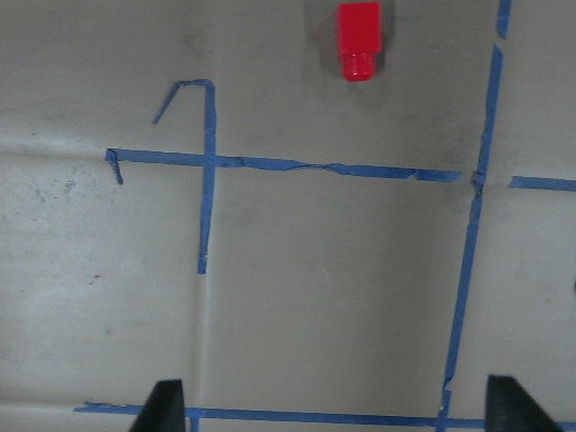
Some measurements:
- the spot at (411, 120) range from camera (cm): 42.2
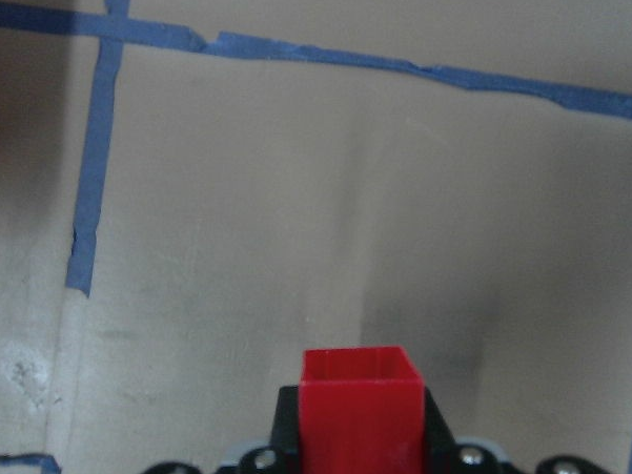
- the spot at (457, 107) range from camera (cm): 19.5
